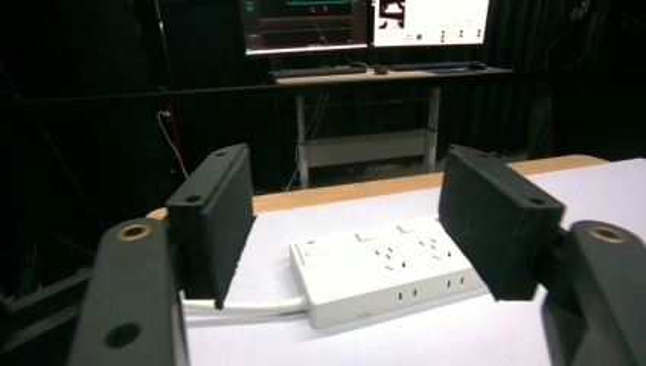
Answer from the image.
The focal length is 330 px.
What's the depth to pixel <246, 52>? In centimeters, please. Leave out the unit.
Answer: 159.5
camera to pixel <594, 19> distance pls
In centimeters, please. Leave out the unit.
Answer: 122.4
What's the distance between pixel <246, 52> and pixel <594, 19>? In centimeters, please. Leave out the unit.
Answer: 143.4
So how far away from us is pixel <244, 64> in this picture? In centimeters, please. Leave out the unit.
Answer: 188.7
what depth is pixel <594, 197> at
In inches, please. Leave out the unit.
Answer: 17.1
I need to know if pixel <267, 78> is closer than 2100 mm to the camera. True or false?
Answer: true
